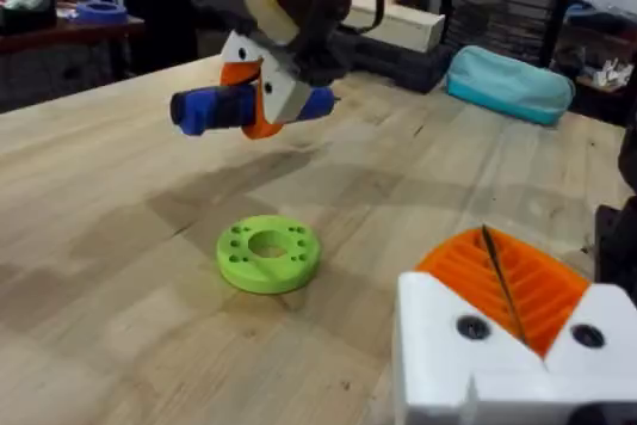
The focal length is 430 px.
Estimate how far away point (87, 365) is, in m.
0.287
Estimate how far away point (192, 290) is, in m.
0.353
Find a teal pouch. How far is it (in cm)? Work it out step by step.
Pixel: (494, 81)
Opposite edges: (449, 66), (568, 106)
Apparent span = √((568 − 449)² + (106 − 66)²) = 126 px
Actual span ≈ 23.2 cm
Depth = focal length × actual span / apparent span = 430 × 23.2 / 126 = 79.2 cm
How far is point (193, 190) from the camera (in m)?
0.459
